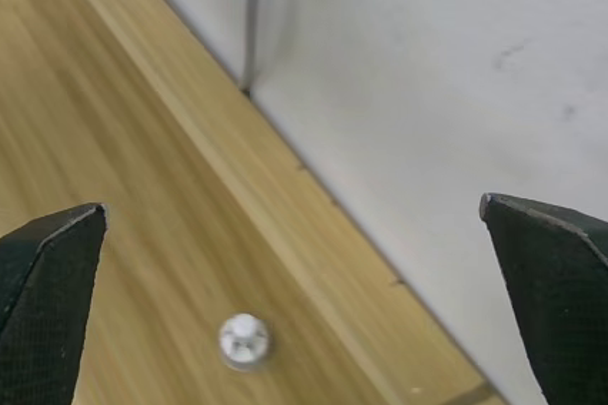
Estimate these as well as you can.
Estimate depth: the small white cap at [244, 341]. Around 29.0 cm
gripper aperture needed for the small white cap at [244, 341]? Around 2.6 cm
